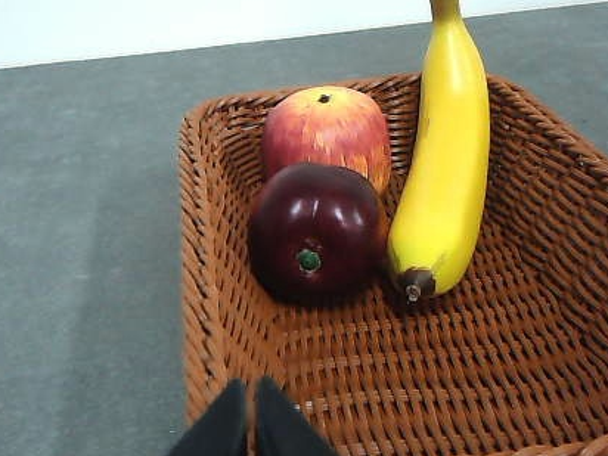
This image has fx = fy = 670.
Operator: left or right: which way does the banana go to reach the dark purple-maroon fruit at (318, 235)?
Robot: left
Operator: Does the dark purple-maroon fruit at (318, 235) measure over 100 mm across?
Robot: no
Operator: Seen in the photo, is the banana positioned left or right of the wicker basket at (543, 391)?
Robot: left
Operator: To get to the wicker basket at (543, 391), what vertical direction in the photo does the dark purple-maroon fruit at (318, 235) need to move in?
Robot: down
